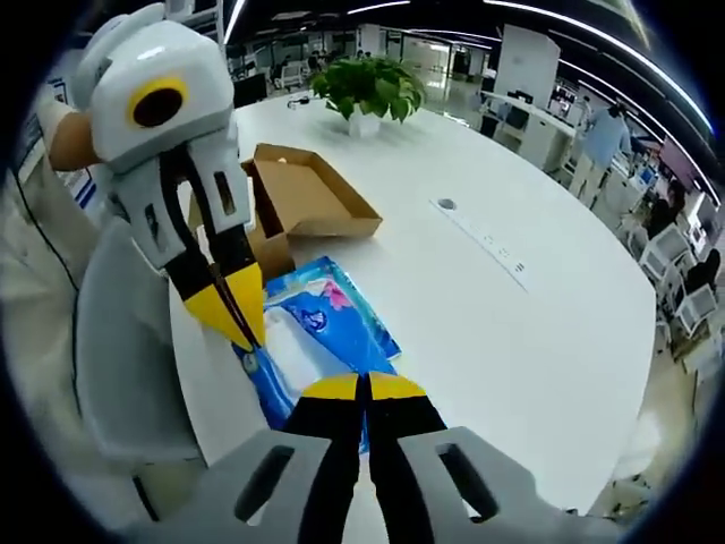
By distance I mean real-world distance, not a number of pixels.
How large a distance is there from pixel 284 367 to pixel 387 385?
2.50 inches

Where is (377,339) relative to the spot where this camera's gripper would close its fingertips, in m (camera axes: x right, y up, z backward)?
(0.006, -0.030, -0.150)

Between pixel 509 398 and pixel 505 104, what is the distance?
15.306 ft

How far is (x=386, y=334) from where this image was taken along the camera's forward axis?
275mm

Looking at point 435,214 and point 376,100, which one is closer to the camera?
point 435,214

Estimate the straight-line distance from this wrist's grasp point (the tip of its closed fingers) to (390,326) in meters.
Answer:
0.20

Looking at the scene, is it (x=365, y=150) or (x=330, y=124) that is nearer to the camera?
(x=365, y=150)

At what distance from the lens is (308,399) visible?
0.258 ft

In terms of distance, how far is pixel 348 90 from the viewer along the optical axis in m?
0.57

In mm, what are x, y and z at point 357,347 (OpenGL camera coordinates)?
(-4, -48, -140)

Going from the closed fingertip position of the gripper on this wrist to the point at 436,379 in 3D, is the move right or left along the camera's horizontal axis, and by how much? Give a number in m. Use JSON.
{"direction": "right", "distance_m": 0.082}

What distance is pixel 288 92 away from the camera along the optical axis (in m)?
3.90

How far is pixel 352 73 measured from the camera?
1.702 feet

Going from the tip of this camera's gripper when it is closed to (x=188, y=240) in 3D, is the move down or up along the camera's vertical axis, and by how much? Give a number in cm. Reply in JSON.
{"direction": "up", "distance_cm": 7.0}

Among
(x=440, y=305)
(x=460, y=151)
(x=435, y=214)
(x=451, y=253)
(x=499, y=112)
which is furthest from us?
(x=499, y=112)

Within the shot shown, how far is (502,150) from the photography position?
0.76 m

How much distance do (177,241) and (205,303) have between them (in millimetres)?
36

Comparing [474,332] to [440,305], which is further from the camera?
[440,305]

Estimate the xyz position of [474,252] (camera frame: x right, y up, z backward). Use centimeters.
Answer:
(20.4, 3.0, -40.9)

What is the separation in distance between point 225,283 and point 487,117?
13.905 feet

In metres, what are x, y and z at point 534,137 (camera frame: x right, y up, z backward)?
(2.048, 1.570, -2.005)

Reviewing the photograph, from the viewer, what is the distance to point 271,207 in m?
0.36

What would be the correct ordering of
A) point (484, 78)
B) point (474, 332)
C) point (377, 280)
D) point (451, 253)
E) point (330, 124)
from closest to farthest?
point (474, 332) → point (377, 280) → point (451, 253) → point (330, 124) → point (484, 78)

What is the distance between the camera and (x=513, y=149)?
2.86m

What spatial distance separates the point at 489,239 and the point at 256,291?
446mm

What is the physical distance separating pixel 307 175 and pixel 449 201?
32.6 centimetres

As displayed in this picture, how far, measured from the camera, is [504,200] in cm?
52.4
